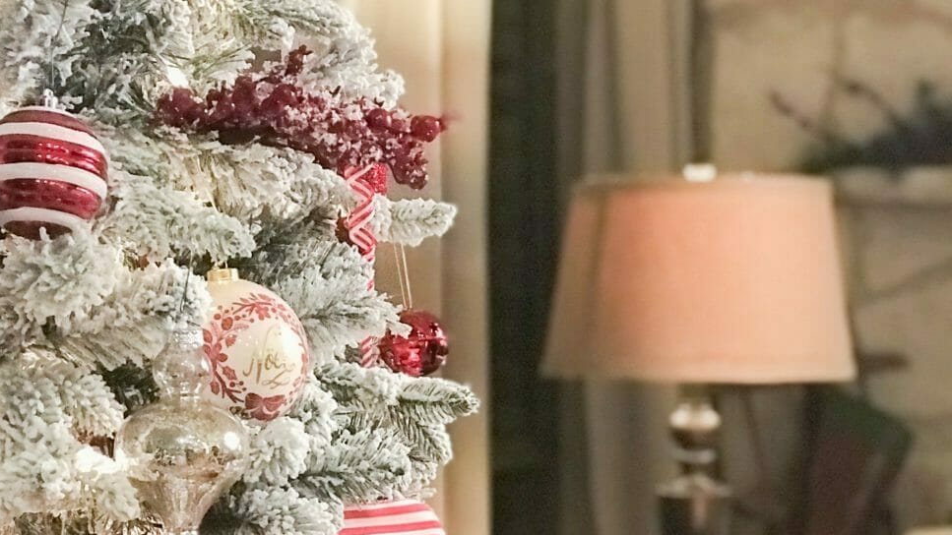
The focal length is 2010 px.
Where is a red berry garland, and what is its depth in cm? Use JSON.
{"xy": [306, 120], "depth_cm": 130.2}
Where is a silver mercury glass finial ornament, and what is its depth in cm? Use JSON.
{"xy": [182, 444], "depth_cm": 124.4}
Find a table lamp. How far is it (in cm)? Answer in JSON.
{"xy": [699, 309], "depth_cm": 239.3}
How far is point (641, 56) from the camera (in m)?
2.863
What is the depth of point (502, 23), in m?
2.910
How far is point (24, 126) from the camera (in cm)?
119.8
